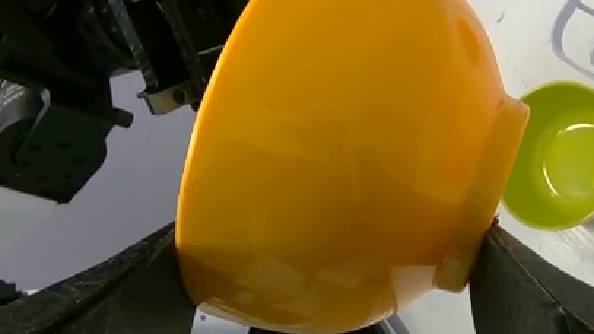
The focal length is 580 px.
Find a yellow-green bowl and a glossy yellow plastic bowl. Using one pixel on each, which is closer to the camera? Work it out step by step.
Yellow-green bowl: pixel (568, 172), depth ≈ 46.7 cm
Glossy yellow plastic bowl: pixel (358, 131), depth ≈ 11.6 cm
Comparison: 11.6 < 46.7
Closer to the camera: glossy yellow plastic bowl
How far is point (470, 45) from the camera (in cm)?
13.5
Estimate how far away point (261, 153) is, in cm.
11.3
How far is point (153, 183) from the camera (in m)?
0.809
